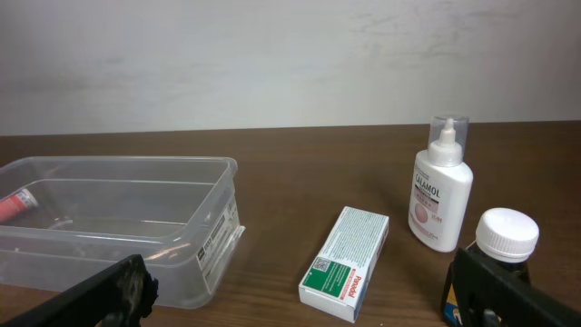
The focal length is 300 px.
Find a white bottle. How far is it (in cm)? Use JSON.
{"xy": [442, 173], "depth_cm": 26.6}
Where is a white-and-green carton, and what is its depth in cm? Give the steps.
Position in the image: (336, 280)
Edges: (320, 251), (372, 270)
Apparent size = sqrt((372 - 320)**2 + (270 - 251)**2) = 55 px
Real size ~ 5.1 cm
Distance = focal length * real size / apparent size = 300 * 5.1 / 55 = 27.8 cm
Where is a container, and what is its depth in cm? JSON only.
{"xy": [146, 205], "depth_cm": 39.1}
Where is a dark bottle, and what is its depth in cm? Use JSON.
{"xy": [507, 230], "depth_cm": 17.8}
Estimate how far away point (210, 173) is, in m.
0.34
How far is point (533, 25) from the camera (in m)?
0.48
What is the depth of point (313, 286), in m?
0.26
